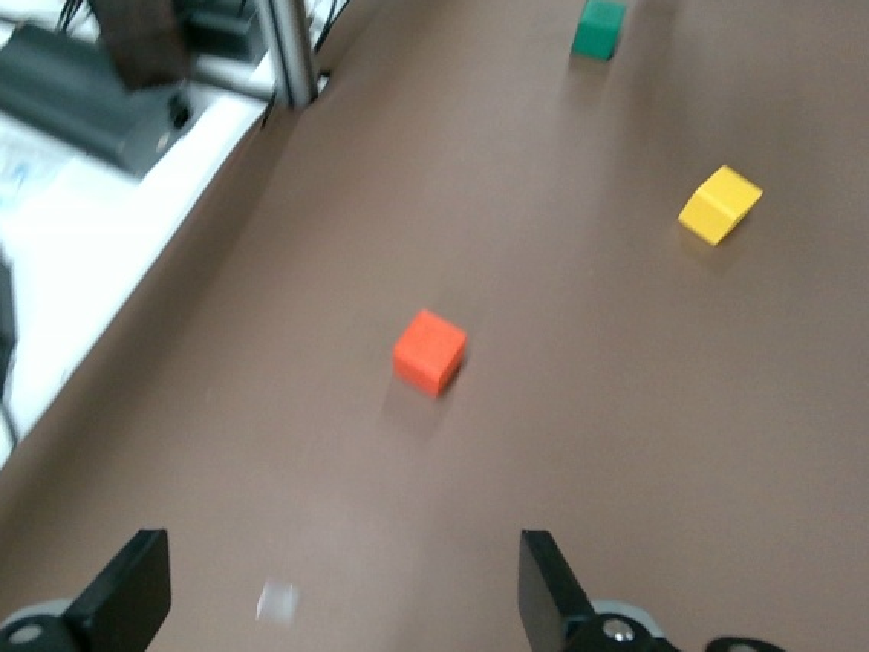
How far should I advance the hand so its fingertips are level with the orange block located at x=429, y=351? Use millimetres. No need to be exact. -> ~370 mm
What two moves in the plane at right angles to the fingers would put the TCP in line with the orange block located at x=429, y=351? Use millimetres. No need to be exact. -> right: 50 mm, up: 1 mm
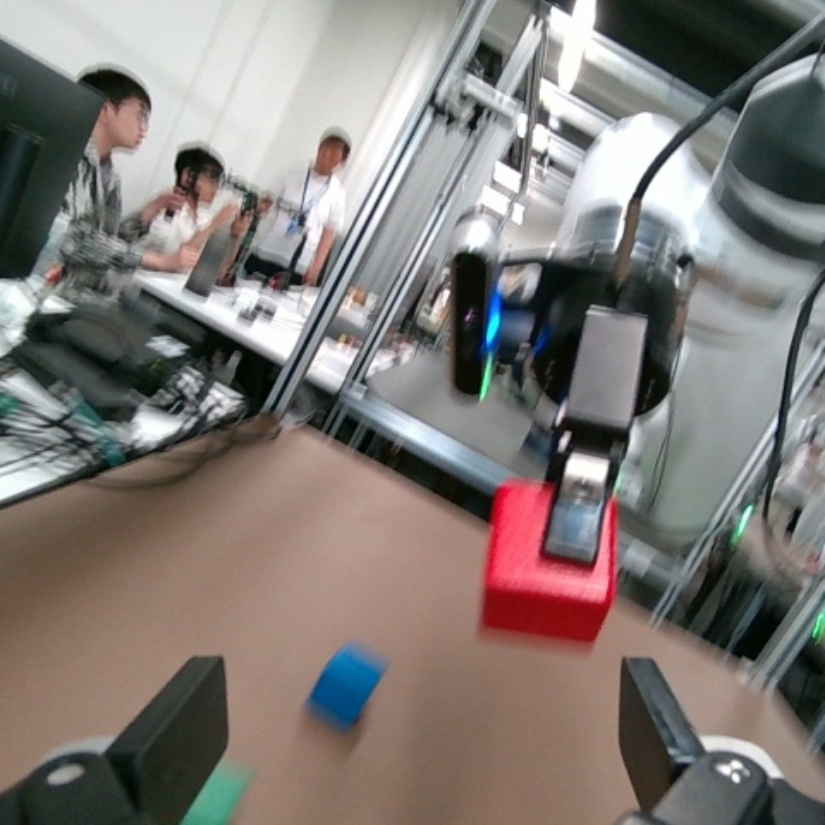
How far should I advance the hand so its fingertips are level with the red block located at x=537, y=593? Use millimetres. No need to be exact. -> ~146 mm
